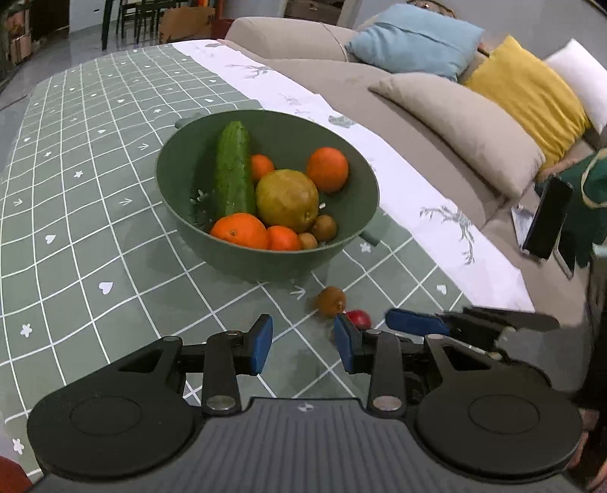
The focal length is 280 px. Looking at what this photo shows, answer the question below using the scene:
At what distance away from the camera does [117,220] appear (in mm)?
248

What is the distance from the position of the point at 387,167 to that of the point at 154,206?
34.6cm

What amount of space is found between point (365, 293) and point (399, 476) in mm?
241

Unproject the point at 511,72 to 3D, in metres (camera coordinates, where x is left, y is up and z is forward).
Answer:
(-0.694, 0.607, 0.609)

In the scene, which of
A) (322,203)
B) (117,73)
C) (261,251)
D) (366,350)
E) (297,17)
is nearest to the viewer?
(366,350)

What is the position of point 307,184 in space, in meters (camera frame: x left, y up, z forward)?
(-0.002, 0.063, 0.257)

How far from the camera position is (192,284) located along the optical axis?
0.765ft

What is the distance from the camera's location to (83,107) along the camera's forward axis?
356mm

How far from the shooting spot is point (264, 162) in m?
0.289

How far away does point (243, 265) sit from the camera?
195mm

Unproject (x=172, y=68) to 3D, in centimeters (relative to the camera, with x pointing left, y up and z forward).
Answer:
(31.2, 43.5, 50.7)

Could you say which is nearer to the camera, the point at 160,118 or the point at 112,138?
the point at 112,138

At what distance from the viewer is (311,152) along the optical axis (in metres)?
0.304

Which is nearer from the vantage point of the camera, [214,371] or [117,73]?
[214,371]

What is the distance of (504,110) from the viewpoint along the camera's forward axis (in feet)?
2.156

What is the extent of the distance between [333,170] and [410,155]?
0.293 meters

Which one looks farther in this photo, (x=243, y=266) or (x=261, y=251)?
(x=243, y=266)

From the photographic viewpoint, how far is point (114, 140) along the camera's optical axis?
0.318 metres

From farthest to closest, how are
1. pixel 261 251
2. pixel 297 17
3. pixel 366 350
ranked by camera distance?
pixel 297 17 → pixel 261 251 → pixel 366 350

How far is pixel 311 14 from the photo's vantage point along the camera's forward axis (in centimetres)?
250.8

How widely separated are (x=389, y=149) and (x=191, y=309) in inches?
16.58

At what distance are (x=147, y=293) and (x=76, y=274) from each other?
0.267 feet

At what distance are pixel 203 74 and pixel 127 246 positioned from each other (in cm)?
47.6
